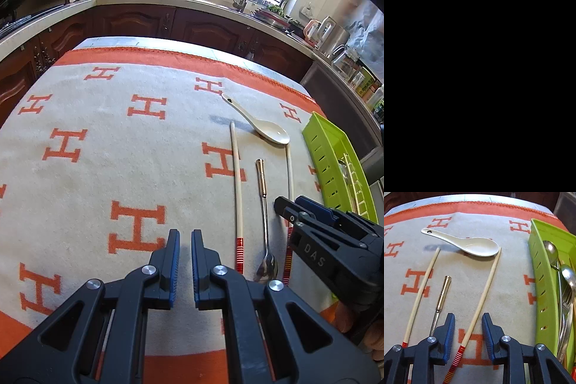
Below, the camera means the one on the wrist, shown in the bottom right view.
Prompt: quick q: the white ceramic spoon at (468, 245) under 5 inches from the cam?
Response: no

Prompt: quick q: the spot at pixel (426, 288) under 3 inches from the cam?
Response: no

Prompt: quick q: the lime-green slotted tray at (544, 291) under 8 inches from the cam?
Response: yes

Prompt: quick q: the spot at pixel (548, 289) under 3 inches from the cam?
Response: no

